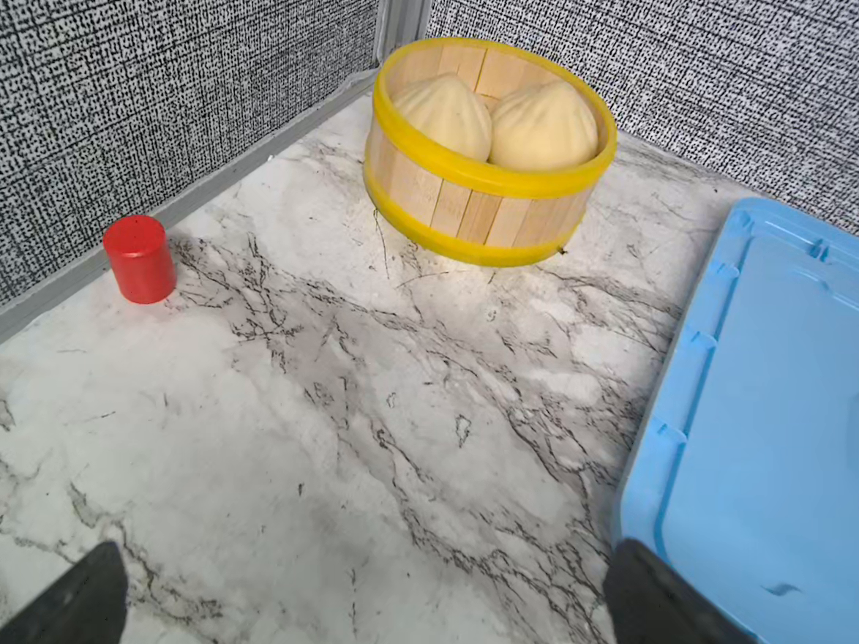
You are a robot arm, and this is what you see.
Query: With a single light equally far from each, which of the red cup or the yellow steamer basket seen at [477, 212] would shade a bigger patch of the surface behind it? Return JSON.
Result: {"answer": "the yellow steamer basket"}
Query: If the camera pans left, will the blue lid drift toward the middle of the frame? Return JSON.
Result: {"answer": "no"}
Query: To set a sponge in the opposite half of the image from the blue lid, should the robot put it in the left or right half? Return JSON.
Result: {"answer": "left"}
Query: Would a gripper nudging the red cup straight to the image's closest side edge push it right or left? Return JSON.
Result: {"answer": "left"}
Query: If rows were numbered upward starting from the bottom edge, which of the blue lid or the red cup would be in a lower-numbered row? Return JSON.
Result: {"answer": "the blue lid"}
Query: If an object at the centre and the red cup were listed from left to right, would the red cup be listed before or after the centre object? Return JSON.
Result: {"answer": "before"}
